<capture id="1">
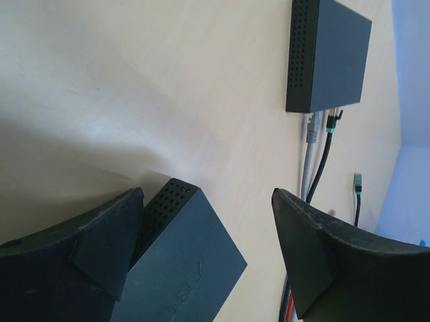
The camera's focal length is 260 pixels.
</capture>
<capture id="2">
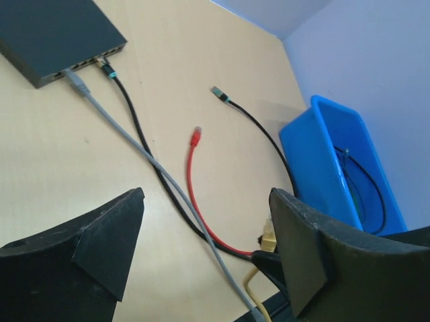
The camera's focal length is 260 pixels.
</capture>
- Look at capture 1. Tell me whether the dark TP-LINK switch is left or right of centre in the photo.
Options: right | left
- right
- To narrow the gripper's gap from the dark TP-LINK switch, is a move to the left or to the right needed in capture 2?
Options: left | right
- left
